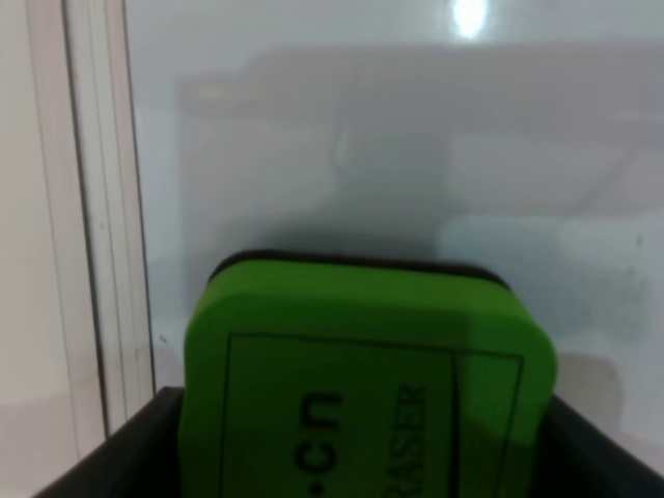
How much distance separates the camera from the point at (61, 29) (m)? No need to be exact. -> The point at (61, 29) sits about 0.11 m away.
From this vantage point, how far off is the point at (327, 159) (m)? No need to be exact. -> About 0.12 m from the camera.
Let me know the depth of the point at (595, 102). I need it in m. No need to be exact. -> It's about 0.11 m away.
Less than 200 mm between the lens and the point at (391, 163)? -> Yes
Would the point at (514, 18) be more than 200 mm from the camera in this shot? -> No
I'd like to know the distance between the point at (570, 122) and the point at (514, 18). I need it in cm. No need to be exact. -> It comes to 2 cm.
